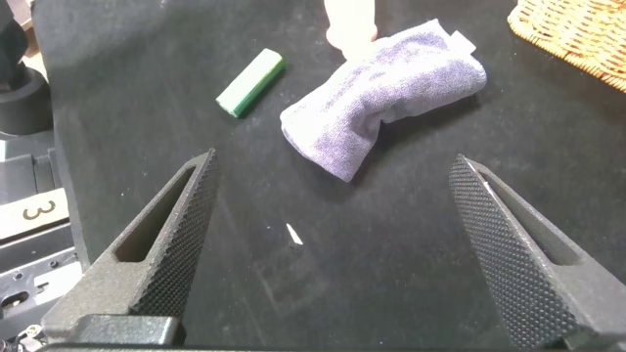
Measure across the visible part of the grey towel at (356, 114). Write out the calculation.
Real size ≈ 16.4 cm
Endpoints: (301, 154), (456, 45)
Apparent size = √((456 - 301)² + (154 - 45)²) = 189 px
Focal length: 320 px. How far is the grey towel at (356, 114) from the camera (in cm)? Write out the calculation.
Depth = focal length × real size / apparent size = 320 × 16.4 / 189 = 27.8 cm
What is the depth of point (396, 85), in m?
0.25
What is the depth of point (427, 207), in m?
0.25
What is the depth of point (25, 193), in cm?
42.0
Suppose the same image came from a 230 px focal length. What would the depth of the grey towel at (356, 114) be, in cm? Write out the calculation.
Depth = focal length × real size / apparent size = 230 × 16.4 / 189 = 20.0 cm
